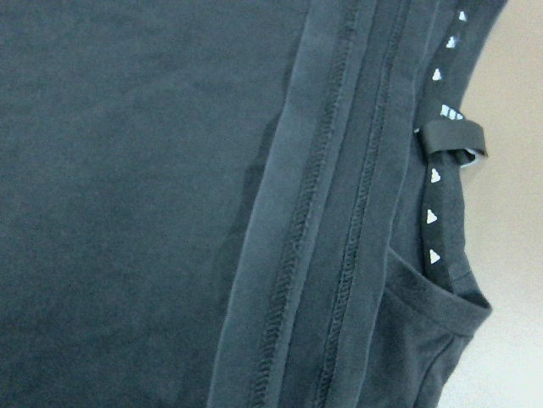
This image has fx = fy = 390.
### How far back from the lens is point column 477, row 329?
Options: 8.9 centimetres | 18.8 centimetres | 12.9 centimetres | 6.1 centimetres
18.8 centimetres

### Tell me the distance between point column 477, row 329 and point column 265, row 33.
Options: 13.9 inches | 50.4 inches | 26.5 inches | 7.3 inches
7.3 inches

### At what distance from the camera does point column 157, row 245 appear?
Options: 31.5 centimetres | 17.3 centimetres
17.3 centimetres

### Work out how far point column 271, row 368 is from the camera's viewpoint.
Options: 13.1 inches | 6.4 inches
6.4 inches

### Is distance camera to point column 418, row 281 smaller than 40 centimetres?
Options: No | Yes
Yes

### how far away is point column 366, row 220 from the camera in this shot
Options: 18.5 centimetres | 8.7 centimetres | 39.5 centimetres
18.5 centimetres

